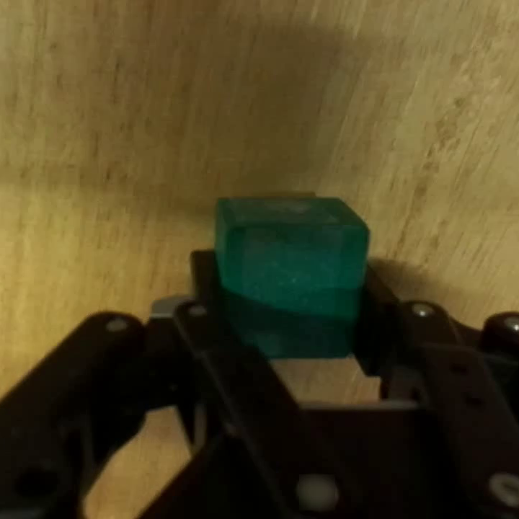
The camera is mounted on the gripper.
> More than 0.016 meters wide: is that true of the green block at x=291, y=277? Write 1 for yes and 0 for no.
1
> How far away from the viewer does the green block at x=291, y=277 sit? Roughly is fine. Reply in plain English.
Along the camera's viewing axis, the green block at x=291, y=277 is 0.14 meters out.
